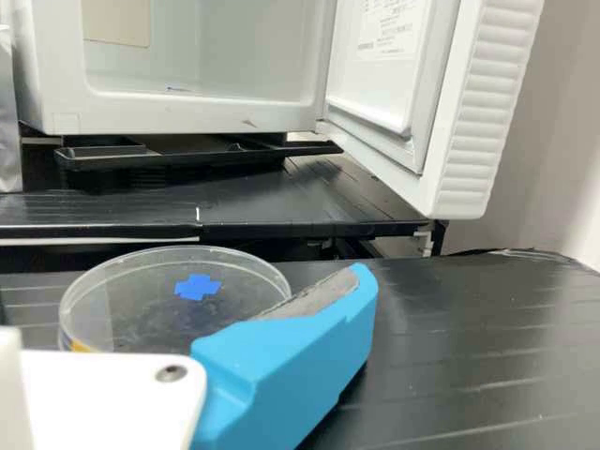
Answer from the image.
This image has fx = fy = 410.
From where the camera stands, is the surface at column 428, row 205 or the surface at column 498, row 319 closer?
the surface at column 498, row 319
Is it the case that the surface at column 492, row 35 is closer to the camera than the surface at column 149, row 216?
yes
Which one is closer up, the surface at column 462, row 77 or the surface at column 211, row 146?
the surface at column 462, row 77
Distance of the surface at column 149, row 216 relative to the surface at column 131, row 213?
15 millimeters
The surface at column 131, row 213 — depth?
305 millimeters
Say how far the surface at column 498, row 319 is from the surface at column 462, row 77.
124 millimeters
